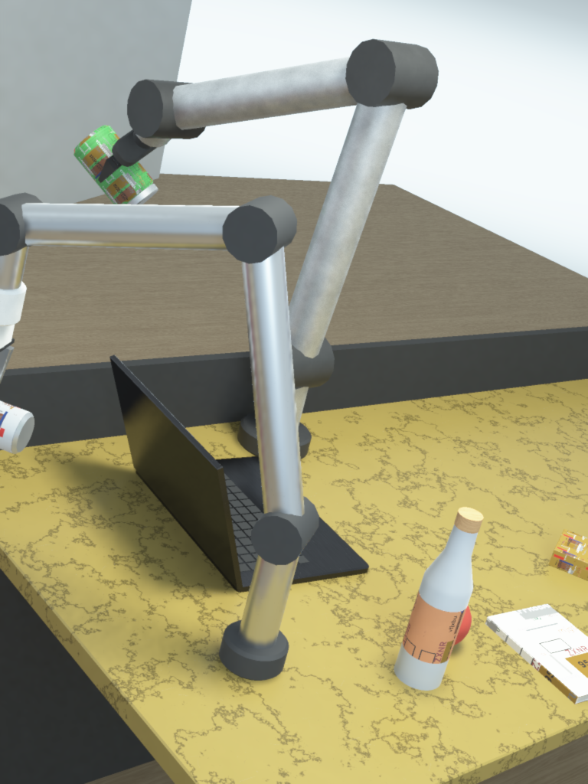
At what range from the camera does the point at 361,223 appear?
5.700 ft

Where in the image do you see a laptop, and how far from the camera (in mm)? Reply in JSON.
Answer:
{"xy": [205, 492], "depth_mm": 1465}

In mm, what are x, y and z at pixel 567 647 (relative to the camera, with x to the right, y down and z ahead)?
(364, 340, 1548)

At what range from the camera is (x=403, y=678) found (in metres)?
1.410

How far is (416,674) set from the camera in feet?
4.592

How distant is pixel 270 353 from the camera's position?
1.225m

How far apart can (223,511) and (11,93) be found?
12.340ft

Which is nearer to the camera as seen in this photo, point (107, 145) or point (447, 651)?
point (447, 651)

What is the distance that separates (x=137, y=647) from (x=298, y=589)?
0.890ft

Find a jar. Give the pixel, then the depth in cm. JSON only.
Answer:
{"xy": [121, 180], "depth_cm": 208.0}

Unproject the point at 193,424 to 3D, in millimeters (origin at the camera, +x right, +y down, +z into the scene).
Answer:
(-166, 54, 1922)

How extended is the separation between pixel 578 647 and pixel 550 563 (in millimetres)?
229

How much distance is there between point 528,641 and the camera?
1540mm

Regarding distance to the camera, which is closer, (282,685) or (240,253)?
(240,253)

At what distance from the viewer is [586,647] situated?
1.559 meters

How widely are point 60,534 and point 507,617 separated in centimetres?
61.2

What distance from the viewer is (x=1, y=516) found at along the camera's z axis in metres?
1.544

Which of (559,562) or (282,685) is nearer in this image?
(282,685)

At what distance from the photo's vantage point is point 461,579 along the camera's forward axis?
4.443 ft
